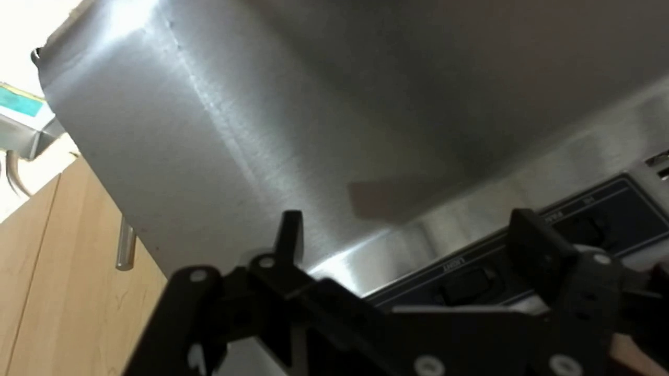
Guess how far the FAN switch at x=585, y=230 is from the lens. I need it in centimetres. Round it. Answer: Approximately 15 cm
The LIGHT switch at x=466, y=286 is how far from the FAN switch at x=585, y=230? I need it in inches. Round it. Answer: Approximately 2 in
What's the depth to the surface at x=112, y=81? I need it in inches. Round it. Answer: Approximately 6 in
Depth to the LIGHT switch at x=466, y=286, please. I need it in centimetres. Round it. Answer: Approximately 17 cm
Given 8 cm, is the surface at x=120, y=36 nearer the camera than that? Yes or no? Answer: No
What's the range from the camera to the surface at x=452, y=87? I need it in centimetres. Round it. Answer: Approximately 16 cm
